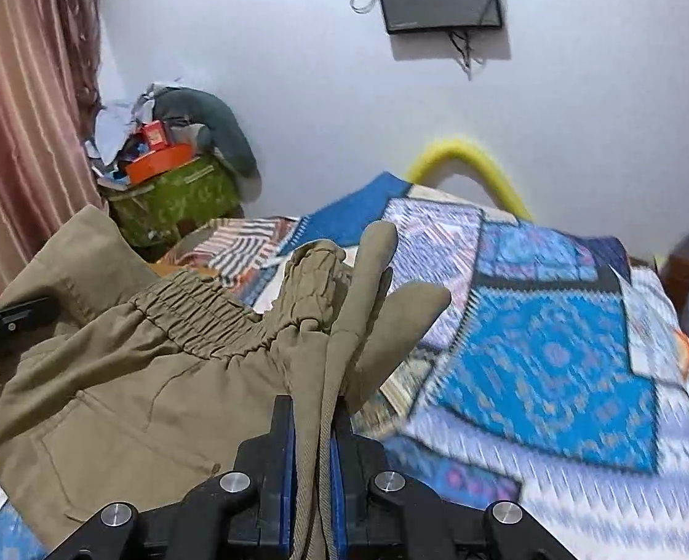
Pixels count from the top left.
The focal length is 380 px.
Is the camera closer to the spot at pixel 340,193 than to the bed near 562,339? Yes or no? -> No.
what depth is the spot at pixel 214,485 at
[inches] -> About 2.8 inches.
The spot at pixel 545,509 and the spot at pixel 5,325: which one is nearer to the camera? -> It's the spot at pixel 5,325.
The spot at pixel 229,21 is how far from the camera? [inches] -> Roughly 51.3 inches.
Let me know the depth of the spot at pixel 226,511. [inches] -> The spot at pixel 226,511 sits about 2.5 inches away.
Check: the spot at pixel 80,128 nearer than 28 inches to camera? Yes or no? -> No.
